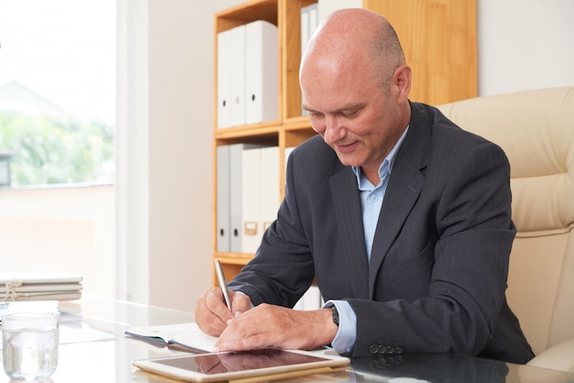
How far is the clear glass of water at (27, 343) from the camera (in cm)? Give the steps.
Opposite edges: (31, 312), (31, 382)
Actual span ≈ 8.9 cm
Apparent span = 382 - 312 = 70 px
Focal length ≈ 730 px
Depth = focal length · actual span / apparent span = 730 · 8.9 / 70 = 92.8 cm
